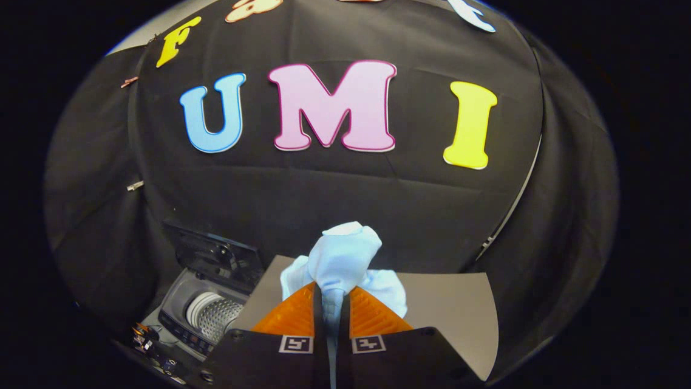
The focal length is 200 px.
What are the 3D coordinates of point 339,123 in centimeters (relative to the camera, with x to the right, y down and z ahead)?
(-1.6, -22.5, 51.9)

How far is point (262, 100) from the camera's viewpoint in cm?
49.9

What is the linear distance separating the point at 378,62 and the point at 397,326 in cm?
58.4

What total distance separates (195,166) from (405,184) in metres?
0.80

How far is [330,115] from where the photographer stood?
509 millimetres

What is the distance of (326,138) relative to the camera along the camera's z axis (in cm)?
54.7

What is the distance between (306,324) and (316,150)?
0.54m

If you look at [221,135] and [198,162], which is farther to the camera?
[198,162]

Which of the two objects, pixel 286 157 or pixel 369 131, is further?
pixel 286 157

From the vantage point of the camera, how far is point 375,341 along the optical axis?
59mm

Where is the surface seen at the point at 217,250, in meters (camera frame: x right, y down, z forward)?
(-0.287, 0.142, 0.362)

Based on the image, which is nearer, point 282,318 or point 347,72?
point 282,318

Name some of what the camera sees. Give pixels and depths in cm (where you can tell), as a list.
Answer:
- table (456, 316): 19.9 cm
- washing machine (201, 310): 41.8 cm
- pale blue cloth (342, 255)

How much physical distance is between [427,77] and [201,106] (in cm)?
73.9

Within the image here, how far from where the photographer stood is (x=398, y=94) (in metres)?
0.45

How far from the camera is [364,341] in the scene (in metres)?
0.06

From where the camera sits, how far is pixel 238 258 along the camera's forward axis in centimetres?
38.1

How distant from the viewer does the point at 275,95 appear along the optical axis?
1.607 feet
